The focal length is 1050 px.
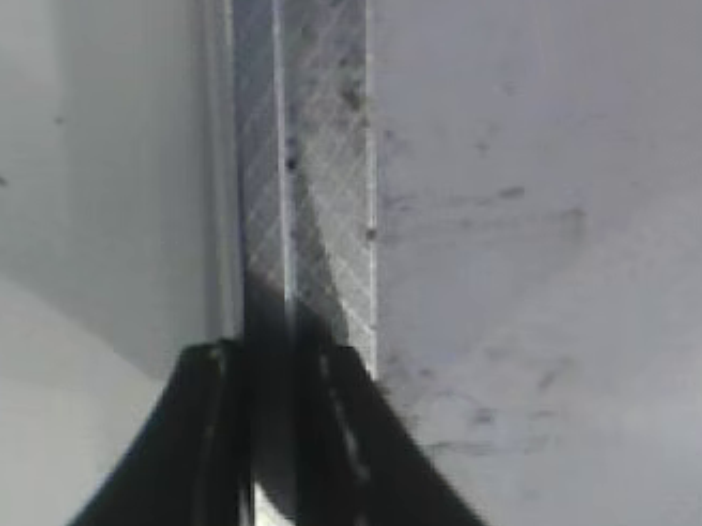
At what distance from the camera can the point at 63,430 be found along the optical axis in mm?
125

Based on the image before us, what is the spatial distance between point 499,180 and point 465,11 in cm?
2.0

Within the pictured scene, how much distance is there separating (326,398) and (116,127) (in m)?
0.04

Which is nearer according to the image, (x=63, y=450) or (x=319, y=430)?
(x=319, y=430)

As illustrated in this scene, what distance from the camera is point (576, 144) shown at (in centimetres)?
12.1

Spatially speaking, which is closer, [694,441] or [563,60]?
[563,60]

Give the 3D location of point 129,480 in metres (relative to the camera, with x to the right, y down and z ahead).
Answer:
(-0.018, 0.018, 0.089)

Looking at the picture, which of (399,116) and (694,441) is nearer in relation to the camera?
(399,116)

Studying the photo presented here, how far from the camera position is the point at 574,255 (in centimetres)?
12.7

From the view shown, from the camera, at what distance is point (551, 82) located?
0.12 m

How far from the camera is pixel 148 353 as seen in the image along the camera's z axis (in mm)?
125

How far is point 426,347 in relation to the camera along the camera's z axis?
4.96 inches

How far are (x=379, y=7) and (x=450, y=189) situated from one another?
0.02 metres

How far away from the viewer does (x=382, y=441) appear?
0.318ft

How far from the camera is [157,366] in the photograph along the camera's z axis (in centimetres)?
12.6

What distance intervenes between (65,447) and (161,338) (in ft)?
0.06

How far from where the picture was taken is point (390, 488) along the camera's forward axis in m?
0.09

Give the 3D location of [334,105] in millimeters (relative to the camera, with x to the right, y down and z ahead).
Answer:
(-2, -17, 110)

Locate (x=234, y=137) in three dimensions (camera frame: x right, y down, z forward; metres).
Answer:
(-0.012, -0.013, 0.109)

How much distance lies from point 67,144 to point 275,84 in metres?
0.02
